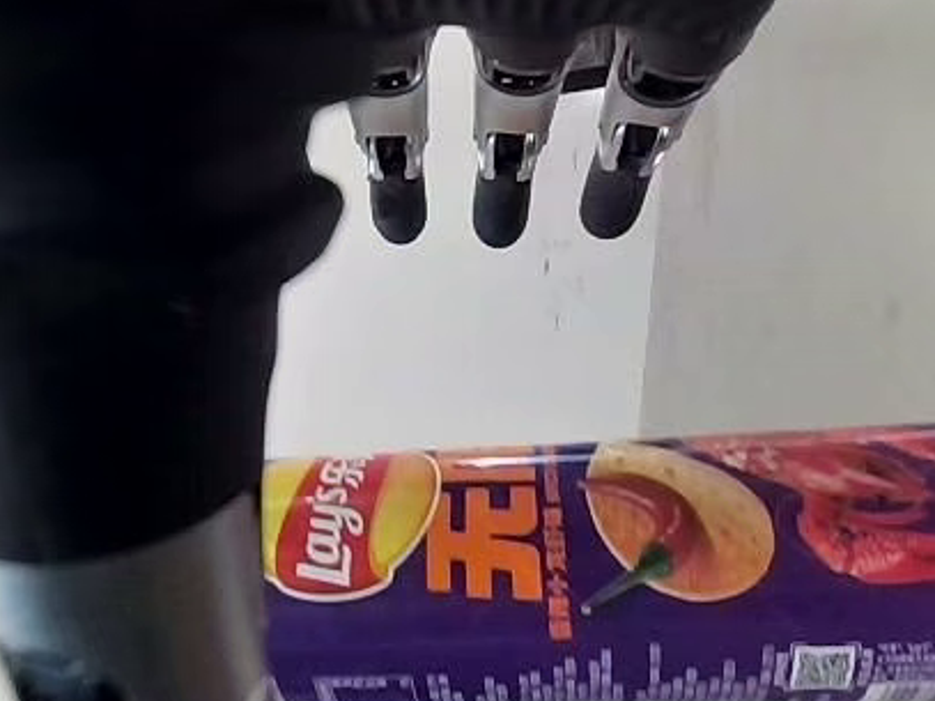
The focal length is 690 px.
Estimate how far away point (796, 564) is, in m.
0.144
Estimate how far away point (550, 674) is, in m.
0.143
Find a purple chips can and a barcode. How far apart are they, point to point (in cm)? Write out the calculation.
Purple chips can: at (892, 566), depth ≈ 14.4 cm
Barcode: at (821, 665), depth ≈ 14.4 cm
Offset across the image ≈ 2.5 cm
Depth offset = 14.4 − 14.4 = 0.0 cm
Distance = √(offset across the image² + depth offset²) = √(2.5² + 0.0²) = 2.5 cm
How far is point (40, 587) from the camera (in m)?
0.066
